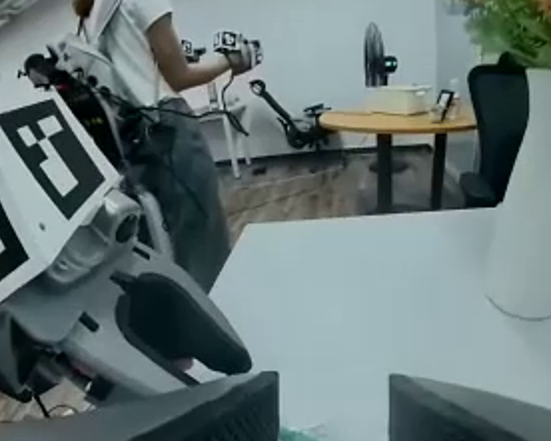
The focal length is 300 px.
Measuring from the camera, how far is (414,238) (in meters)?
0.41

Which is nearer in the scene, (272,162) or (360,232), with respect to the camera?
(360,232)

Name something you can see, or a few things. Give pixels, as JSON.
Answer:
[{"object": "person", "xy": [136, 50]}]

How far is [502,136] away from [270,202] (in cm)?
186.0

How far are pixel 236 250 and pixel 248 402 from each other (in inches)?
15.09

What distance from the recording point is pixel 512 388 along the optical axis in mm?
177

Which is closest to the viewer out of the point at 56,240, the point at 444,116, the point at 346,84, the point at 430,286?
the point at 56,240

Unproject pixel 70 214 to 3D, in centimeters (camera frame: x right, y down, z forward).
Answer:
(-8.4, -0.3, 11.6)

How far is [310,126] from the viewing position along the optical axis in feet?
10.05

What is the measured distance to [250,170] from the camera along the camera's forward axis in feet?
11.15

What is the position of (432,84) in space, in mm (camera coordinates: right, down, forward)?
(1550, -1413, 2647)

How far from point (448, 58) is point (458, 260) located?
8.985 feet

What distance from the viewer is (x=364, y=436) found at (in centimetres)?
18.5

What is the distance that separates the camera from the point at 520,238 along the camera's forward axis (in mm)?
220

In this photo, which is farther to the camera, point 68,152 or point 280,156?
point 280,156

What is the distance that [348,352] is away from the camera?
259 millimetres

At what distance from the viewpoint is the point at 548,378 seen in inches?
6.69

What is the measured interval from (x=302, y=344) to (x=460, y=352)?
0.15 metres
